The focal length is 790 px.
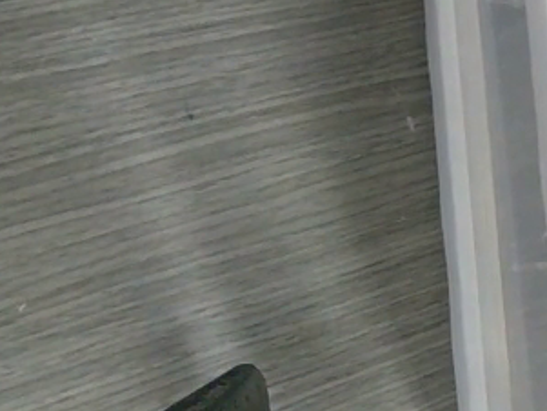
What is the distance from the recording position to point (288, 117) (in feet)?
0.760

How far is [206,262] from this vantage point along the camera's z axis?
0.223m

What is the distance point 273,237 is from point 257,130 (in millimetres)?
30

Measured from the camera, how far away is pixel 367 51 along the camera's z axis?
238 millimetres

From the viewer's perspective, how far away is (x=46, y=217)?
0.219m

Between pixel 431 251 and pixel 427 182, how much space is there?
0.068ft

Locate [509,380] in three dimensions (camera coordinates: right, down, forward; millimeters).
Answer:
(70, 52, 223)

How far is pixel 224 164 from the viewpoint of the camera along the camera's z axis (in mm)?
227

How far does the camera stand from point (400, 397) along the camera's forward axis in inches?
8.83

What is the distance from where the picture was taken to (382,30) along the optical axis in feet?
0.786

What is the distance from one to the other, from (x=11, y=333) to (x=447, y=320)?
0.384ft

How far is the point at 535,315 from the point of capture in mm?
228

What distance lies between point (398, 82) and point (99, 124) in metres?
0.084

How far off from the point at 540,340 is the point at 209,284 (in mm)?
99

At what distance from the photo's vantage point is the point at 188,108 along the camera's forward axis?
0.228 meters

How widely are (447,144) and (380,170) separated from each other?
0.021 metres

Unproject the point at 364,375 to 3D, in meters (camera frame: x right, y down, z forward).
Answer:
(0.026, 0.049, 0.224)

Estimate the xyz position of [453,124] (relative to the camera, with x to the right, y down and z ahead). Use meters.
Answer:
(0.053, -0.024, 0.230)
